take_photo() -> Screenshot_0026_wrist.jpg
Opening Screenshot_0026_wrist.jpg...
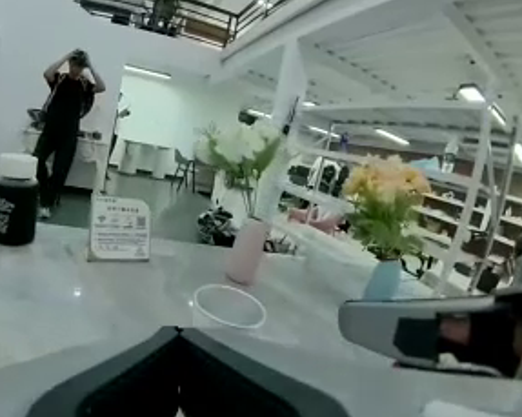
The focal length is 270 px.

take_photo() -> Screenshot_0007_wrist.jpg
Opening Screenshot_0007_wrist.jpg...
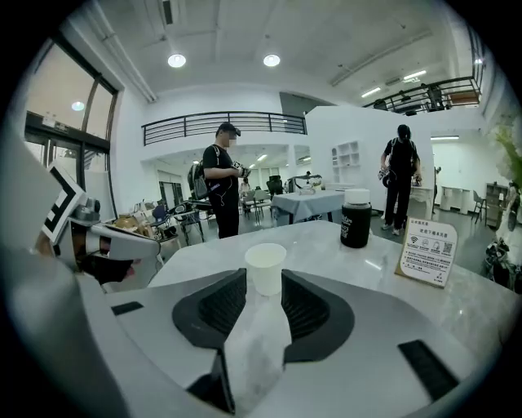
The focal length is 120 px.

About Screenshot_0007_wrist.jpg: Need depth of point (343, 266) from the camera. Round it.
About 0.2 m
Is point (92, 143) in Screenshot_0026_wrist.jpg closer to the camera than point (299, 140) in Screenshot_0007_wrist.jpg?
Yes
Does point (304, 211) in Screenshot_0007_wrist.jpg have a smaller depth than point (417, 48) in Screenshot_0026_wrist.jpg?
Yes
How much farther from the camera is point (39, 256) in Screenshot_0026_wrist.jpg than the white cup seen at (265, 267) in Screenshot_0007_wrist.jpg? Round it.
0.2 m
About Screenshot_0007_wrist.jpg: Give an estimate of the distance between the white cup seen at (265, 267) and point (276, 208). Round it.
About 1.5 m
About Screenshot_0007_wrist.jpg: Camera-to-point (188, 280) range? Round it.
About 0.2 m
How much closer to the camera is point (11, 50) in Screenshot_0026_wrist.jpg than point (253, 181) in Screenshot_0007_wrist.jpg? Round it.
3.7 m
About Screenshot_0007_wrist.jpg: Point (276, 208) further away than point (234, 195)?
Yes
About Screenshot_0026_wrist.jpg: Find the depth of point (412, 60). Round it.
About 3.2 m
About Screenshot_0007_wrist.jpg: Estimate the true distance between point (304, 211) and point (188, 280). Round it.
About 1.0 m
